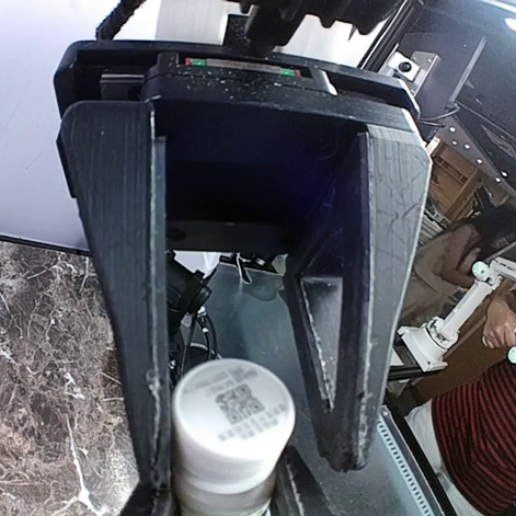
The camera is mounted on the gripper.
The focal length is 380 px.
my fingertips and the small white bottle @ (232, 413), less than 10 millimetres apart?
No.
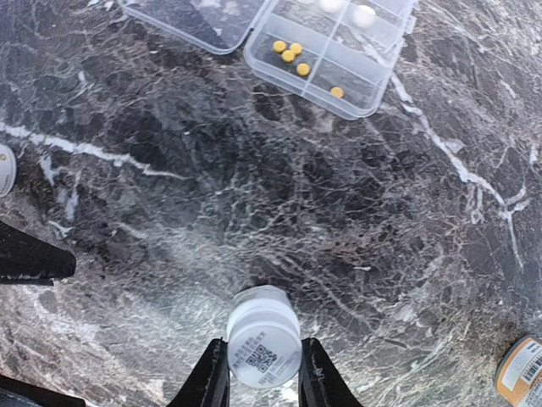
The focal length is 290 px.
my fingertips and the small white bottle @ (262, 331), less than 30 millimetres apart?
Yes.
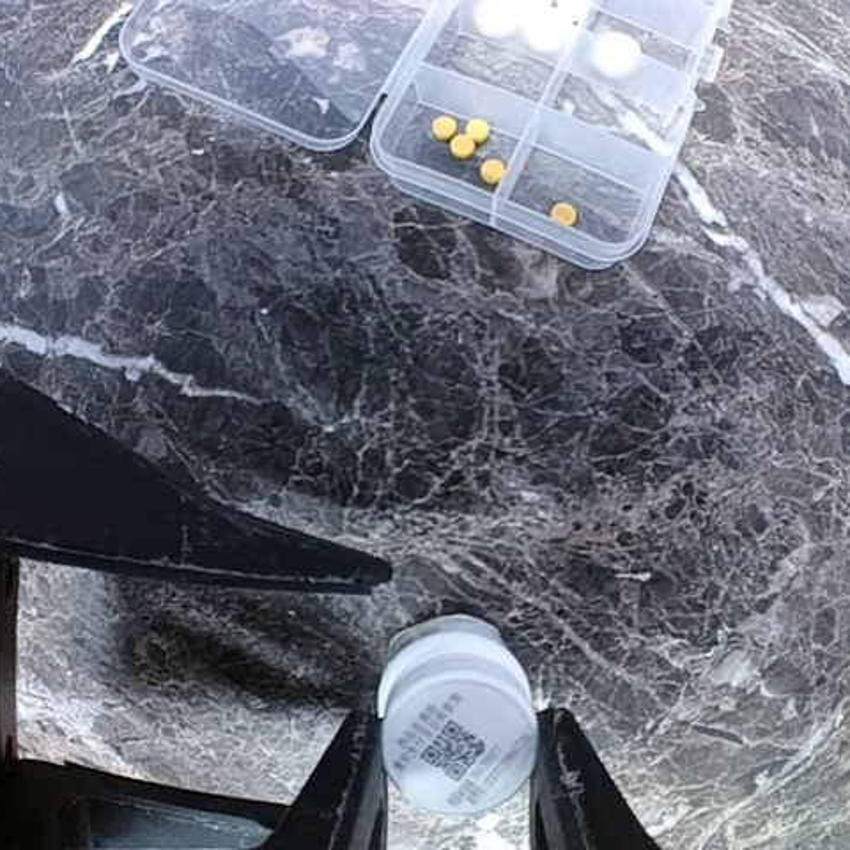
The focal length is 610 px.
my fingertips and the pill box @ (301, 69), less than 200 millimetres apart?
Yes.
